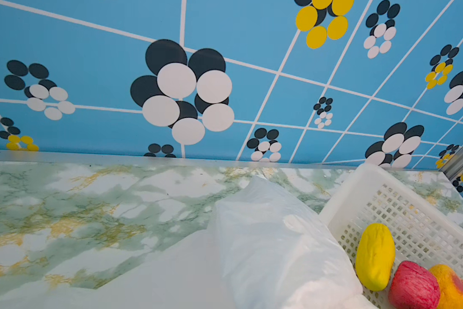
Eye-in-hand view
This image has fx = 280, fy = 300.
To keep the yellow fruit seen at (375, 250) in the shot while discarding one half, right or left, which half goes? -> left
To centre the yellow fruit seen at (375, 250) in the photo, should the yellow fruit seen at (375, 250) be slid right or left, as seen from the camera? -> left
